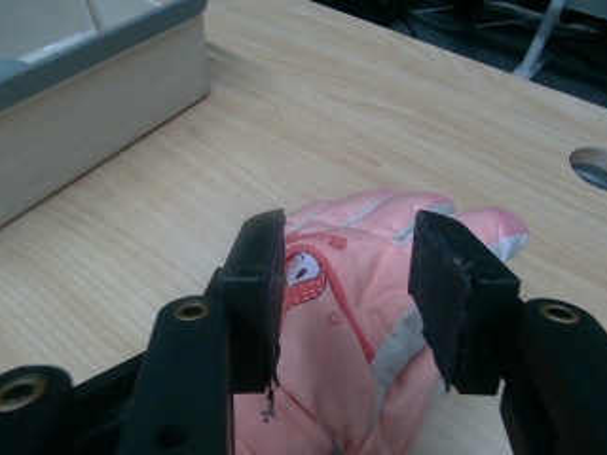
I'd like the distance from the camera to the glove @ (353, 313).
13.9 cm.

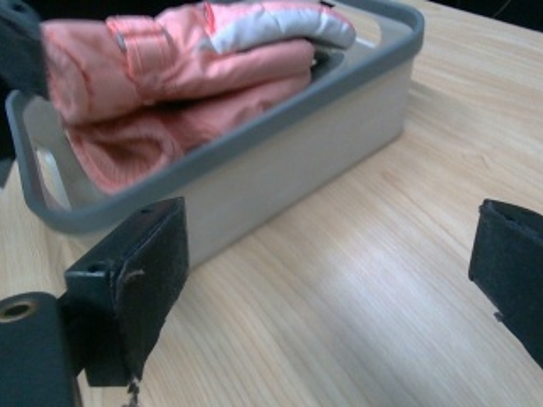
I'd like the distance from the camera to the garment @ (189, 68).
20.8 cm.

